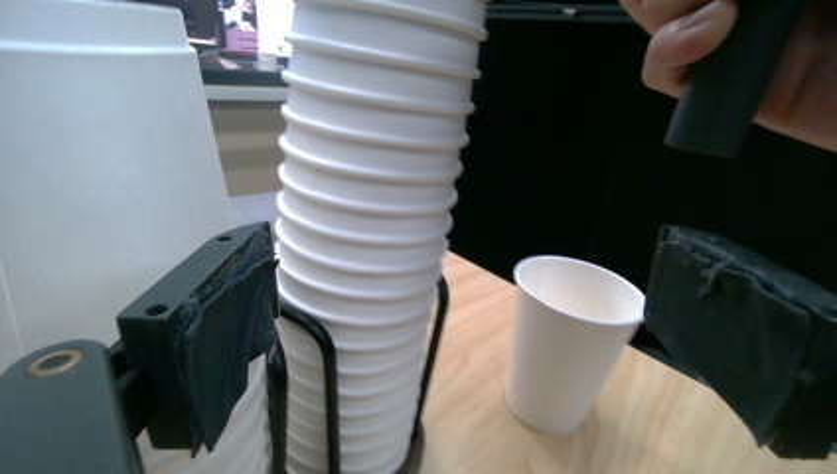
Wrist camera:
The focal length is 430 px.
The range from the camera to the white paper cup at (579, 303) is 334 mm.
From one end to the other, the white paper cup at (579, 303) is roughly 125 mm.
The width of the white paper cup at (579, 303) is 71 mm.
